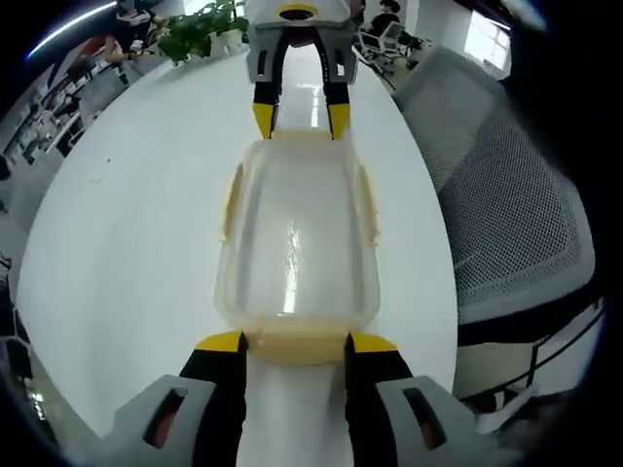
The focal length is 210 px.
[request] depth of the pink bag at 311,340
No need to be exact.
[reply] I can't answer that: there isn't a pink bag in the photo.
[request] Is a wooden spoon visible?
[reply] No.
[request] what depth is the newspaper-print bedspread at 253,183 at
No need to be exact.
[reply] I can't find the newspaper-print bedspread in this picture.
